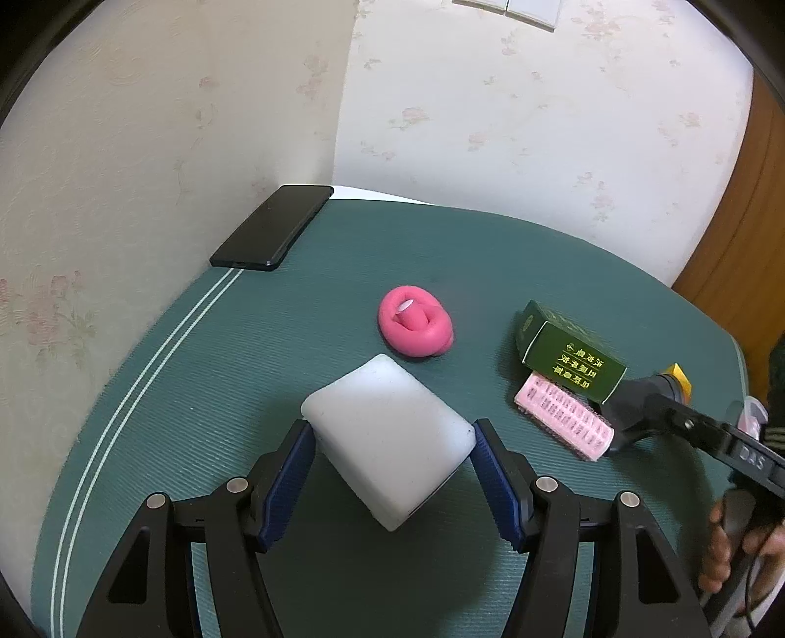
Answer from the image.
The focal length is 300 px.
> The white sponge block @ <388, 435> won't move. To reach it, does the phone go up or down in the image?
down
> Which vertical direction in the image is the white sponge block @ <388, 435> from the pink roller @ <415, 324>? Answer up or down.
down
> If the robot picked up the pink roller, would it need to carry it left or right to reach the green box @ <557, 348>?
right
